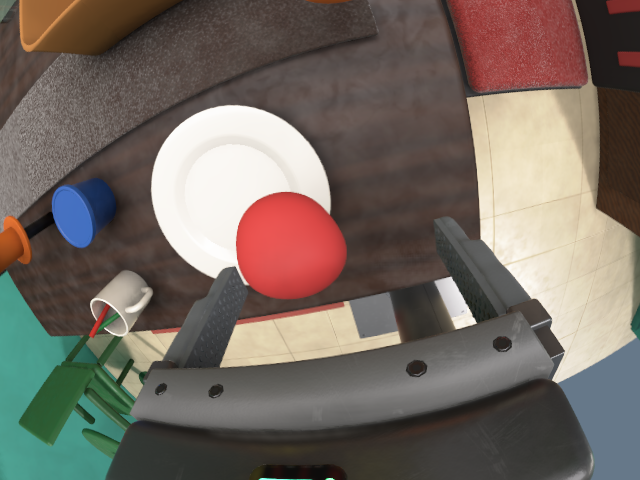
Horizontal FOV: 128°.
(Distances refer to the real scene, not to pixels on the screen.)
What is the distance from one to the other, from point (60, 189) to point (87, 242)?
3.72 inches

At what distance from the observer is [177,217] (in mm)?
383

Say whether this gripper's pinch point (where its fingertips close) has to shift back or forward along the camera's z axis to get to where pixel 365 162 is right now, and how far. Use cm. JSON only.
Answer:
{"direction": "forward", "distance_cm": 19.8}

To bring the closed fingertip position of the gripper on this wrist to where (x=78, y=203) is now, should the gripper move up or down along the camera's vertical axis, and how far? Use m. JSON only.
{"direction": "up", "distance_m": 0.064}

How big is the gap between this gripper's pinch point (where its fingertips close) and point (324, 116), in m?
0.237

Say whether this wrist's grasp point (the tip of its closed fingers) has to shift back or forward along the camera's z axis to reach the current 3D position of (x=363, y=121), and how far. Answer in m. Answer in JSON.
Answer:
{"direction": "forward", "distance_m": 0.174}

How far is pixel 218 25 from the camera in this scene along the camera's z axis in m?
0.264

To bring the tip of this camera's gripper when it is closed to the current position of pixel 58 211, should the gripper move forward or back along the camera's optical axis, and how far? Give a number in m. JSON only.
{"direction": "forward", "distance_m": 0.167}

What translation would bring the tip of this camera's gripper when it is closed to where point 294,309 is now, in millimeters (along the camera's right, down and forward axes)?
(-50, 106, 315)

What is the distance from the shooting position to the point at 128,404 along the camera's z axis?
1.250 metres

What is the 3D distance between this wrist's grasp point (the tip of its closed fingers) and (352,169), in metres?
0.229

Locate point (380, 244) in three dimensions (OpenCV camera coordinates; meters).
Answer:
(0.087, 0.006, 0.404)

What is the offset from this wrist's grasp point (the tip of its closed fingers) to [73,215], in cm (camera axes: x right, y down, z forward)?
(-38.4, -4.8, 16.9)

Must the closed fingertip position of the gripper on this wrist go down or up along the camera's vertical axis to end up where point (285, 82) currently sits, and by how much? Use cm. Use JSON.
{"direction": "up", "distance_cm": 20.1}

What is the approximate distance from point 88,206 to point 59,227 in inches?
3.88

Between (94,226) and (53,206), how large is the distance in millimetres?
99

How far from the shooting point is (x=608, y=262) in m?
1.237

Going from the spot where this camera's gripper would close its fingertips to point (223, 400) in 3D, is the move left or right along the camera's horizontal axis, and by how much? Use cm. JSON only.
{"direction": "left", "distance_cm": 3.2}

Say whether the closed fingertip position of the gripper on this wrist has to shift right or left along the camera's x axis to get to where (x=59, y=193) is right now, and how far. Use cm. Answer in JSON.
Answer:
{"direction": "left", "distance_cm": 40.7}

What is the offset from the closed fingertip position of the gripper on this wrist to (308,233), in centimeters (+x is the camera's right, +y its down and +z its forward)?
(-1.6, -1.5, 4.8)
